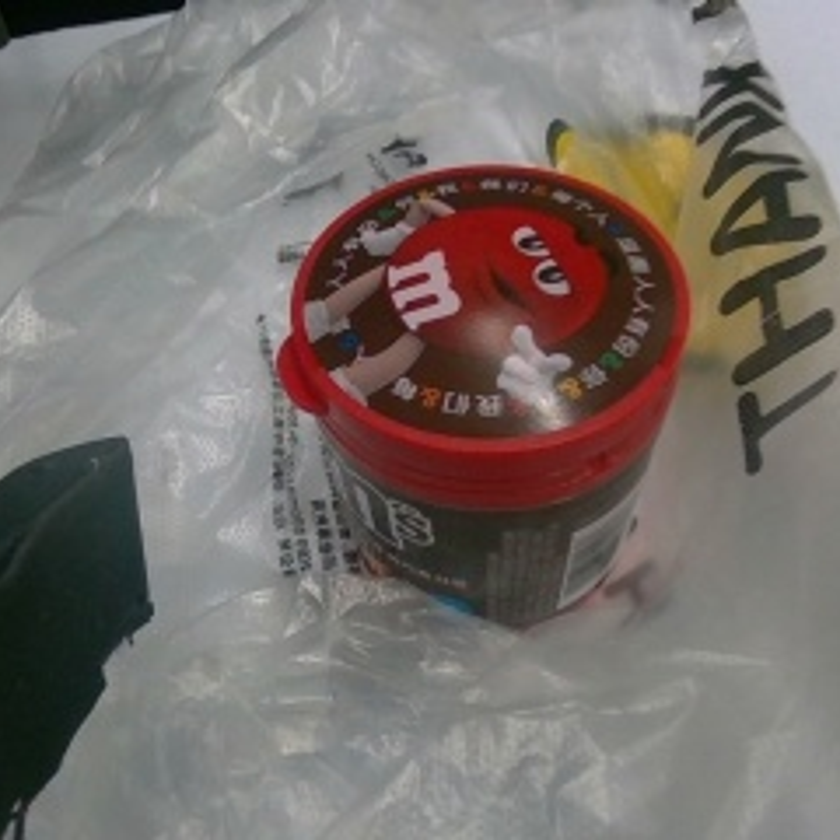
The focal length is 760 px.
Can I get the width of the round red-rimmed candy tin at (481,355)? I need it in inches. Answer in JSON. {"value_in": 2.3}
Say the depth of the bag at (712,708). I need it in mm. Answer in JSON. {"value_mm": 125}
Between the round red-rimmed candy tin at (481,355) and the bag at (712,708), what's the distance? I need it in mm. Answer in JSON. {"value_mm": 70}
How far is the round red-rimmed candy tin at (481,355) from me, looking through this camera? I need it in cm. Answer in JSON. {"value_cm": 11.1}
